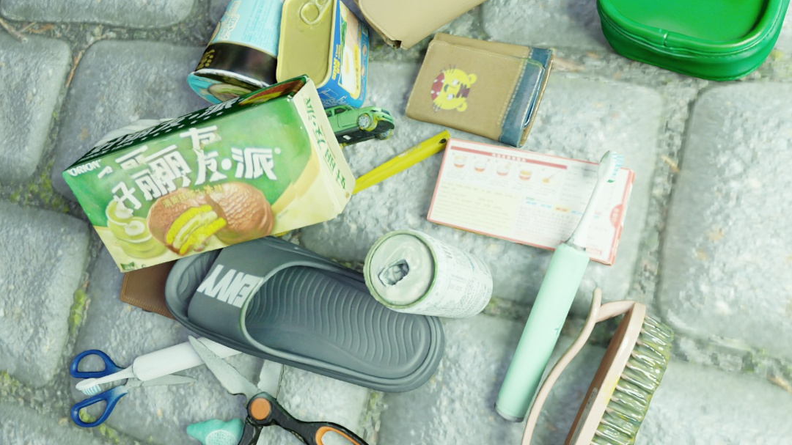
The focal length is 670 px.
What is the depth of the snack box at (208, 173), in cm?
60.5
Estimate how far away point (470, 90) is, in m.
0.58
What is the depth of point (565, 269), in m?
0.50
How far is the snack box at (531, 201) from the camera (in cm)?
56.2
